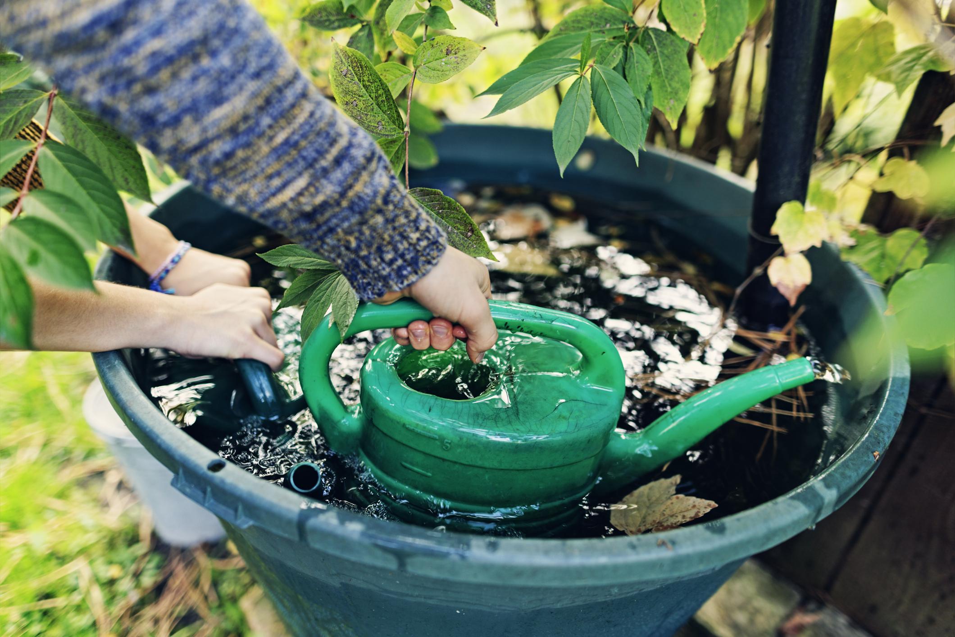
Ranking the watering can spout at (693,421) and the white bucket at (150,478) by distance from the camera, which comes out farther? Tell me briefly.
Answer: The white bucket, I'd say.
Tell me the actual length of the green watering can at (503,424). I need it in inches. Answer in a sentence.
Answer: It's 18.0 inches long.
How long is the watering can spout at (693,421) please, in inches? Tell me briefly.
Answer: 8.4 inches, roughly.
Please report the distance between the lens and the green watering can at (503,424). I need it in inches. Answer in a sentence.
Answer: It's roughly 24.5 inches from the lens.
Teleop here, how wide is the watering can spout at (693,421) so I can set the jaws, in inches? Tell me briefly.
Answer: Best guess: 1.3 inches.
